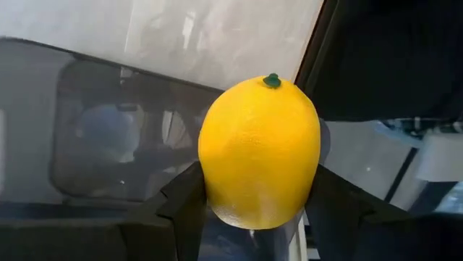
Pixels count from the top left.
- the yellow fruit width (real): 4.5 centimetres
